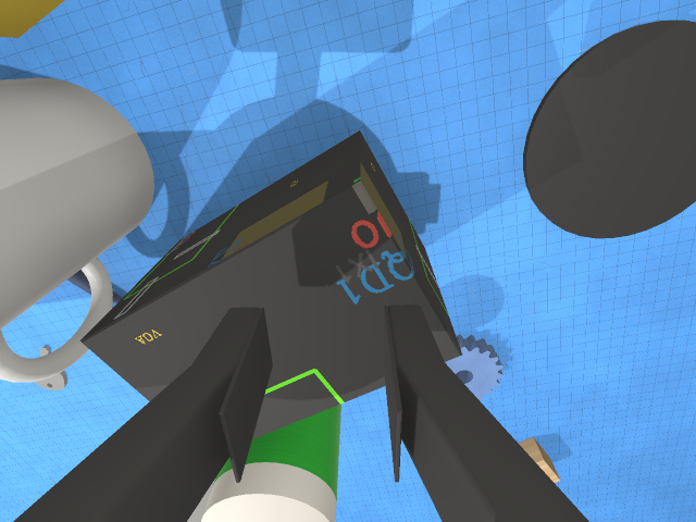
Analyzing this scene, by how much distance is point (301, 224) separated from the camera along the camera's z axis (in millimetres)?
119

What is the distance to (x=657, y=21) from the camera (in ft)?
0.554

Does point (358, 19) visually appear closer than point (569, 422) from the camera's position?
Yes

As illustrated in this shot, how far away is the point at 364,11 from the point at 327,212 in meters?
0.111

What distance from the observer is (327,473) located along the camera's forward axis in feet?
0.628

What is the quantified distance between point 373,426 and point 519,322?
0.449 ft

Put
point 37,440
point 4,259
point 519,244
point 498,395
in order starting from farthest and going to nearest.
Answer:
point 37,440, point 498,395, point 519,244, point 4,259

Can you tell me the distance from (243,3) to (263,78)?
0.101 ft

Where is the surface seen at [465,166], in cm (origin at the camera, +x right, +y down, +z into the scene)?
(6.2, -5.0, 20.1)

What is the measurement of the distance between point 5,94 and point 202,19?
0.276ft

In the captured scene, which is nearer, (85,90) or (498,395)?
(85,90)

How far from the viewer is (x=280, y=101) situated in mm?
188

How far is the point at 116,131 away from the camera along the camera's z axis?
18.3cm

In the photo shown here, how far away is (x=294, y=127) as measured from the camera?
0.194m

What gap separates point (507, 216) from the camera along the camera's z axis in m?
0.213

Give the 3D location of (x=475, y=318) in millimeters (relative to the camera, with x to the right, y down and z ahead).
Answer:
(83, 37, 246)

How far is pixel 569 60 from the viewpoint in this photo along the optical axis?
17.7 centimetres
